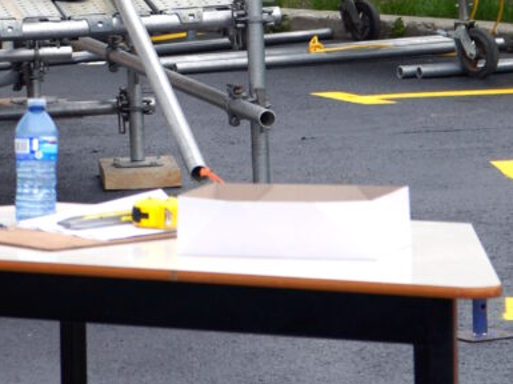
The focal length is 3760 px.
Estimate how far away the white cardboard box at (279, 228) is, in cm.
621.9
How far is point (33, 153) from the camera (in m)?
7.371
